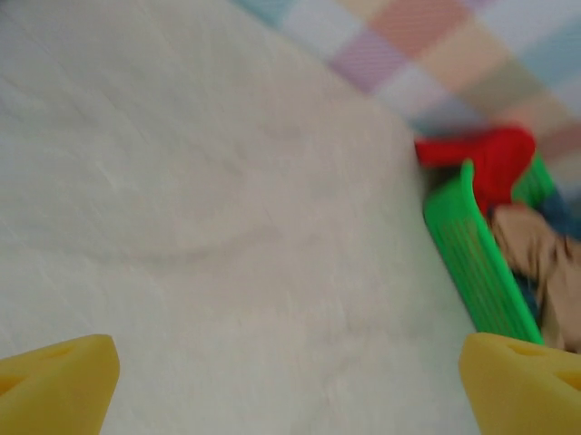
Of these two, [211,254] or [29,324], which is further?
[211,254]

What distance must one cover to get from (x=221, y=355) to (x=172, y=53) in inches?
12.10

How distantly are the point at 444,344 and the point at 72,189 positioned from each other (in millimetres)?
482

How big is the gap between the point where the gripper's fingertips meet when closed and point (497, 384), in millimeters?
49

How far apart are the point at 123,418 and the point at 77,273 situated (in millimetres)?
116

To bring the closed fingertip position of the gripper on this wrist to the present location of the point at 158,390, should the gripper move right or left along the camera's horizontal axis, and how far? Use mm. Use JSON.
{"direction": "left", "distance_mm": 103}

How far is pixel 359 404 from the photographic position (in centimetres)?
38.6

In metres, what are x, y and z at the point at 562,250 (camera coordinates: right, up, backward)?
(0.414, -0.048, -0.527)

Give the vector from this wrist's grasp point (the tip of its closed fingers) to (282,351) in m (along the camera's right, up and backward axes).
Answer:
(-0.003, -0.096, -0.259)

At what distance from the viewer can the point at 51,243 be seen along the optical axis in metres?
0.270

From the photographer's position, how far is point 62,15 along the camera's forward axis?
31.9 centimetres

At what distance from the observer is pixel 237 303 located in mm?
340

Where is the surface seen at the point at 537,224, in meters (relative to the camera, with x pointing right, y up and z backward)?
(0.377, -0.008, -0.526)

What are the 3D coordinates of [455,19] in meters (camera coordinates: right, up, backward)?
(0.204, 0.239, -0.422)

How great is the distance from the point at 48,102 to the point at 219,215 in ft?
0.566

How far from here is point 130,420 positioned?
269mm

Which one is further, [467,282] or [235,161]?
[467,282]

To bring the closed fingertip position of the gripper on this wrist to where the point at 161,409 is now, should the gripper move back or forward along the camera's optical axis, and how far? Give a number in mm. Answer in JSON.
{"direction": "forward", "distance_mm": 189}

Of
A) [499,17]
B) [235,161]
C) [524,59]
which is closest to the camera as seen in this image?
[235,161]

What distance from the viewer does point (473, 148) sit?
49.6 centimetres

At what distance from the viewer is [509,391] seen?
75mm

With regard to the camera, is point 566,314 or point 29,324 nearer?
point 29,324

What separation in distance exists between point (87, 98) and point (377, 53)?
363 millimetres

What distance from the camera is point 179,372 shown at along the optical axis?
11.66 inches

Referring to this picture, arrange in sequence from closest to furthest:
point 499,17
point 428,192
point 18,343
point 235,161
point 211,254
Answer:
point 18,343
point 211,254
point 235,161
point 499,17
point 428,192

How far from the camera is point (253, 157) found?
0.394 m

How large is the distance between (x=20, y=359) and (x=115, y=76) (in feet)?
1.053
